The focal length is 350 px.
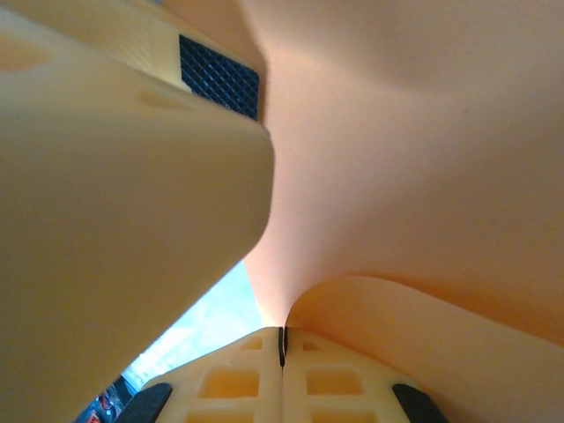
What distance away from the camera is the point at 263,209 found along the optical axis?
0.042m

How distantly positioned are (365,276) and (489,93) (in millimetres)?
43

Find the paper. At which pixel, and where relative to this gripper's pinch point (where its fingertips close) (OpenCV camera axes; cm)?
(414, 176), offset (2.2, -4.2, -3.5)

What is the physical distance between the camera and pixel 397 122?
5.6 centimetres

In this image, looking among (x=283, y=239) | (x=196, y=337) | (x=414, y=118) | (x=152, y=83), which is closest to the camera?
(x=152, y=83)

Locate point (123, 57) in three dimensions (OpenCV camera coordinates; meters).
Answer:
(-0.029, -0.029, 0.063)

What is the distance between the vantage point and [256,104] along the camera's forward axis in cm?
7.0

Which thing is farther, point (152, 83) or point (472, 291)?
point (472, 291)

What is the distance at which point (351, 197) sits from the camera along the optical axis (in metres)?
0.069

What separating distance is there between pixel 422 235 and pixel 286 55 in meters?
0.041

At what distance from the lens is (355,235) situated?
72 mm

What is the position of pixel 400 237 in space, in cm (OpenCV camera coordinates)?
(2.2, 0.4, 6.6)

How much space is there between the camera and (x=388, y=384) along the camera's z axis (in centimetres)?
6.3

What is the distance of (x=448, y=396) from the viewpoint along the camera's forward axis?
0.068m

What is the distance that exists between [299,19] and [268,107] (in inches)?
0.72

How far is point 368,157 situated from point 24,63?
0.050m

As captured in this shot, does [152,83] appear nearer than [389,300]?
Yes

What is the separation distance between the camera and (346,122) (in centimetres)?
6.2
